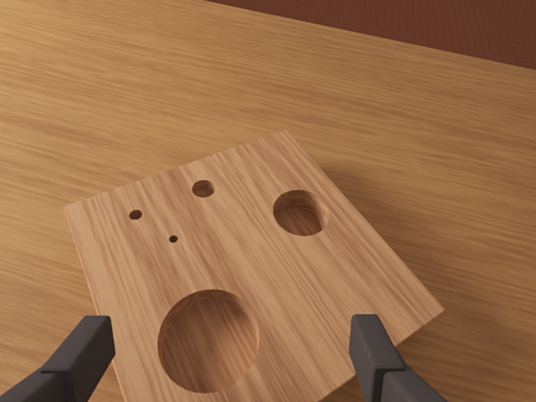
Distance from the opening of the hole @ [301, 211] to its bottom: 17 millimeters
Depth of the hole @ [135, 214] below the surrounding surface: 7 millimeters
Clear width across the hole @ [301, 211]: 29 millimeters
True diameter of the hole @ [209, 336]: 40 millimeters
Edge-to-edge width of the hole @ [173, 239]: 4 millimeters
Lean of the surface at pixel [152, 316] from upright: 90°
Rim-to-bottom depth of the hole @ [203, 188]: 7 millimeters
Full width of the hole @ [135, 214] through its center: 6 millimeters
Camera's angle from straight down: 38°
